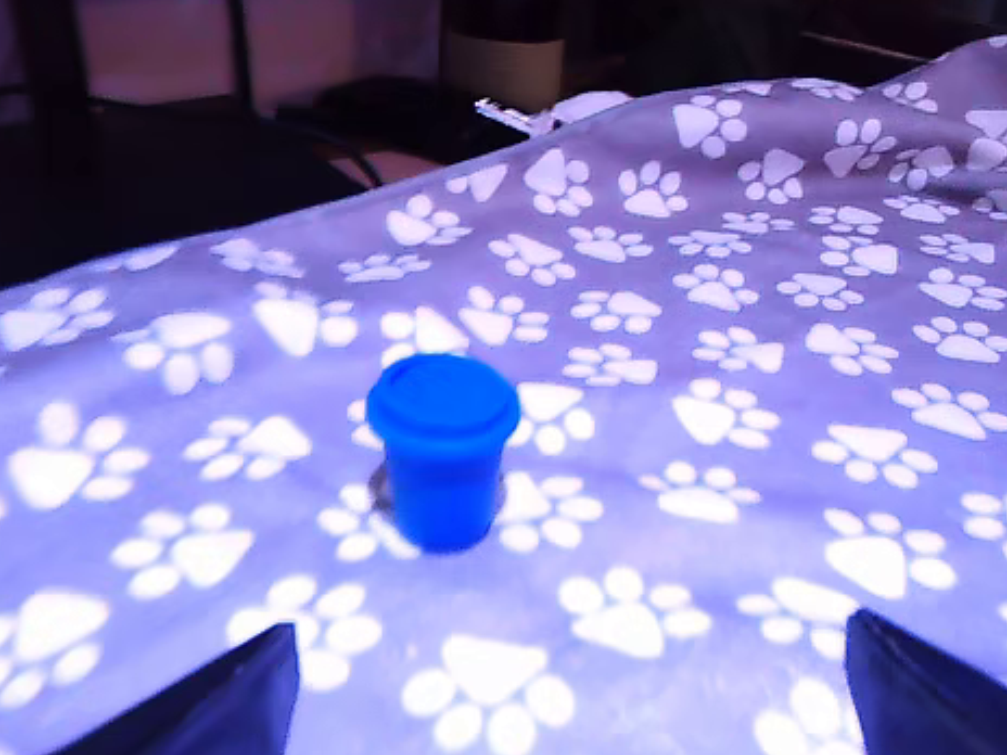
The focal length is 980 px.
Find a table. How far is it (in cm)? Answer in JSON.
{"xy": [955, 333], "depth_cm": 35.6}
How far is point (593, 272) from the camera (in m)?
0.381
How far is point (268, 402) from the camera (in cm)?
29.0
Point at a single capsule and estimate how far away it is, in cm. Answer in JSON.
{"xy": [443, 450], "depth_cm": 21.8}
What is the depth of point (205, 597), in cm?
22.5
